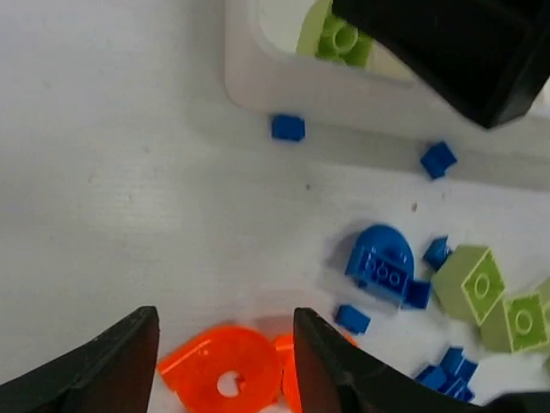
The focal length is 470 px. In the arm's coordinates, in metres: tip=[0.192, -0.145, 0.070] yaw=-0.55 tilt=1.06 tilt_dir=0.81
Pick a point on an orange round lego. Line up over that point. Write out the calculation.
Orange round lego: pixel (225, 349)
Spot straight below the gripper: (184, 321)
Error right in the picture ~ 0.019 m
Error up in the picture ~ -0.013 m
Picture right, in the arm's axes = (cos(yaw), sin(yaw)) = (cos(-0.55), sin(-0.55)) = (0.853, -0.523)
Picture up, in the arm's axes = (-sin(yaw), cos(yaw)) = (0.523, 0.853)
Move = error right * picture right + error up * picture up = 0.019 * (0.853, -0.523) + (-0.013) * (0.523, 0.853) = (0.009, -0.021) m
Goal = tip + move = (0.192, -0.145) + (0.009, -0.021) = (0.201, -0.166) m
Length of the move = sqrt(0.009**2 + (-0.021)**2) = 0.023 m
Lined up already (within 0.02 m)? 0.023 >= 0.02, so no
